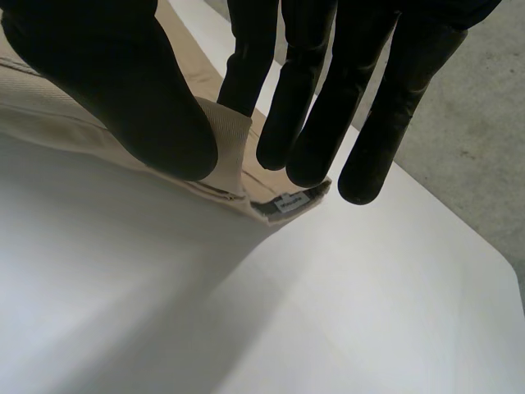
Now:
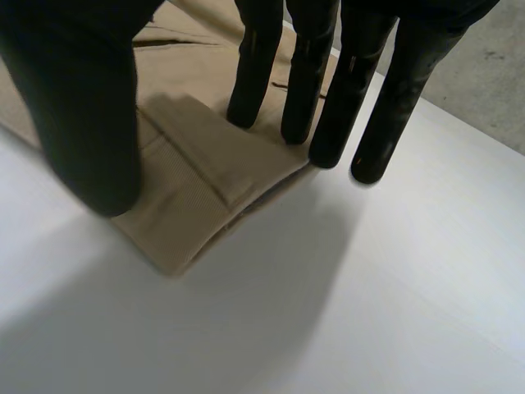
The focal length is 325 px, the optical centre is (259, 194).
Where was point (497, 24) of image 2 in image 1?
[472, 132]
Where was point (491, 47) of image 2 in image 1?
[466, 148]
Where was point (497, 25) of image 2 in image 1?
[472, 133]
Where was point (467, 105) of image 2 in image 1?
[443, 187]
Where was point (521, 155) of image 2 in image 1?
[477, 236]
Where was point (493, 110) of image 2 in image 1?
[462, 195]
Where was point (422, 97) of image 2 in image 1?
[408, 172]
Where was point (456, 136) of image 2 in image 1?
[419, 218]
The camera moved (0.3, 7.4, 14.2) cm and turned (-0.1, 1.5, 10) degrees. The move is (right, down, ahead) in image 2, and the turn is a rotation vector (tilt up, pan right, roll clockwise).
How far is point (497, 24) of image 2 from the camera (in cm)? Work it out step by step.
In image 1: (472, 132)
Lens distortion: small
Without the rotation = (472, 132) rotated by (0.1, -1.5, -10) degrees = (446, 98)
Shift in y = 98 - 24 = 74 px
Pixels from centre = 98 - 194 = -96 px
Depth = (focal length · move down - pixels from centre · move ahead) / shift = (325 · 7.4 - (-96) · 14.2) / 74 = (2405 - (-1363.2)) / 74 = 3768.2 / 74 = 50.9 cm
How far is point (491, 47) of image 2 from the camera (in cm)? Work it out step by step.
In image 1: (466, 148)
Lens distortion: small
Without the rotation = (466, 148) rotated by (0.1, -1.5, -10) degrees = (443, 114)
Shift in y = 114 - 47 = 67 px
Pixels from centre = 114 - 194 = -80 px
Depth = (focal length · move down - pixels from centre · move ahead) / shift = (325 · 7.4 - (-80) · 14.2) / 67 = (2405 - (-1136)) / 67 = 3541 / 67 = 52.9 cm
